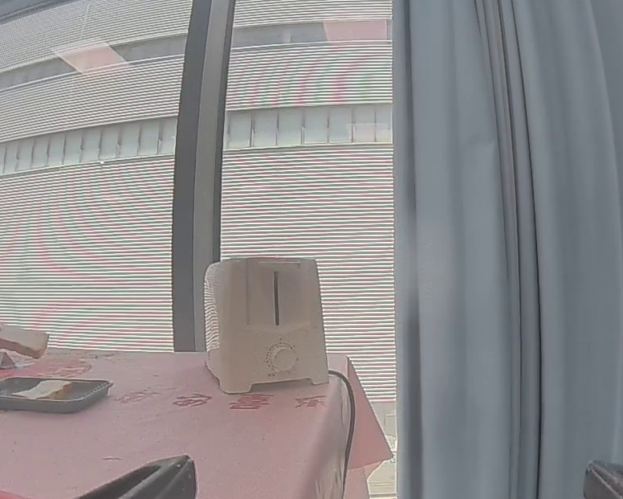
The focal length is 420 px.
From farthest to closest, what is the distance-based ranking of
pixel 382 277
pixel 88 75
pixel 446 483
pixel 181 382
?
pixel 88 75 → pixel 382 277 → pixel 446 483 → pixel 181 382

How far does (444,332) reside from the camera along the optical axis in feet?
2.783

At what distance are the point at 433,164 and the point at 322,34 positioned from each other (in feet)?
1.949

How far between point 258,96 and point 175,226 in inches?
17.20

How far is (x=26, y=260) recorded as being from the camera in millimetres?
1306

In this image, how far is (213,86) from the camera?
1.203 metres

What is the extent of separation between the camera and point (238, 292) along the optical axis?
1.671ft

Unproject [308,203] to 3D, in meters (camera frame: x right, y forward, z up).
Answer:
(-0.009, 1.145, 0.124)

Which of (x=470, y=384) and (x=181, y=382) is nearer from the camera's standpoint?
(x=181, y=382)

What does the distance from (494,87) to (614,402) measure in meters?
0.831

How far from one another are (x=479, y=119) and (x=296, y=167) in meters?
0.513

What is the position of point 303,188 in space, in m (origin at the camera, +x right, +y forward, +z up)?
(-0.025, 1.151, 0.166)

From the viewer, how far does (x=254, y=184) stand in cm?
117.7

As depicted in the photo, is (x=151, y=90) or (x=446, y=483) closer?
(x=446, y=483)

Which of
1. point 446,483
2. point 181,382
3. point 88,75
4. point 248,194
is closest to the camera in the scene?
point 181,382

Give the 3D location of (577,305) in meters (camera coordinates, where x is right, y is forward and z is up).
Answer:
(0.619, 0.850, -0.133)

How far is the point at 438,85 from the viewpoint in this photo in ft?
2.885

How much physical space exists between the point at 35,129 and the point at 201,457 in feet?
4.807

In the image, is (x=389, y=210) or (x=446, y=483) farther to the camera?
(x=389, y=210)

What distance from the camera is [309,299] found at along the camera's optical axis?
1.766ft

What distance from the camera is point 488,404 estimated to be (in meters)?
0.796

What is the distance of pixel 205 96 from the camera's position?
117.8 cm

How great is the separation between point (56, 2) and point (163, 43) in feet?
1.932
